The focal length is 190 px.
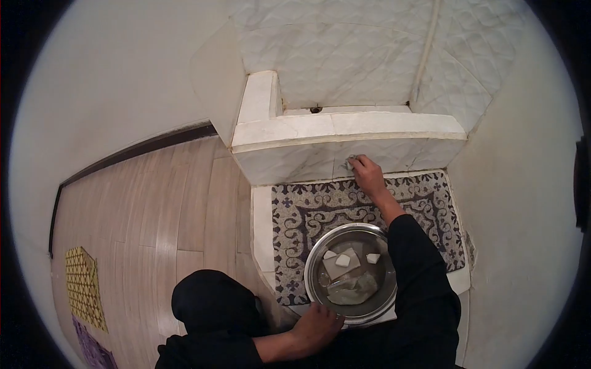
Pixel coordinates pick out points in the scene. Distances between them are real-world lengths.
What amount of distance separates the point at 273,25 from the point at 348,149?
1.661ft

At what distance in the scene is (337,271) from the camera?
485 mm

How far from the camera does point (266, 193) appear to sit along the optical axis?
639mm

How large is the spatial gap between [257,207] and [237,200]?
0.17 m

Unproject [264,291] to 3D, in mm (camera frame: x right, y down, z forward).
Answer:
(-121, 377, 584)

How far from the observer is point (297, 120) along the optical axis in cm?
50.7

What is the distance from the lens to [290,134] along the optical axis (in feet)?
1.58

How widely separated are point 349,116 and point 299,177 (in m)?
0.26

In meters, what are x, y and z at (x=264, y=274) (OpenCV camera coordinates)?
(-0.105, 0.277, 0.528)

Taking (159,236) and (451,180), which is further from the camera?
(159,236)

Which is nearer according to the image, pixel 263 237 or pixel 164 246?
pixel 263 237

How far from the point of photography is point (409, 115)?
49.9 centimetres

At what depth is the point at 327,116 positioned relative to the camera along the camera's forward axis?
51.2 centimetres

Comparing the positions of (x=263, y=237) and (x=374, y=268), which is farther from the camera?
(x=263, y=237)

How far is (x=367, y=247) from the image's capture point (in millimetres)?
521

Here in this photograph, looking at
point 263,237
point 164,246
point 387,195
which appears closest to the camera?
point 387,195

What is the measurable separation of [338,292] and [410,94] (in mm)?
913

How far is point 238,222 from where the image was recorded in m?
0.72

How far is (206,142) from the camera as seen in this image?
3.017 feet

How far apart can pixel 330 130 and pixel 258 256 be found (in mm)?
427

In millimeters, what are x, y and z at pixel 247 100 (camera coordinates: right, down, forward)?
(-173, -280, 578)

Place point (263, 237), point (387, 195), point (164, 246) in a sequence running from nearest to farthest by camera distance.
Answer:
point (387, 195) < point (263, 237) < point (164, 246)

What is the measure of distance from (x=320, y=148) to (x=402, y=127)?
0.815 ft
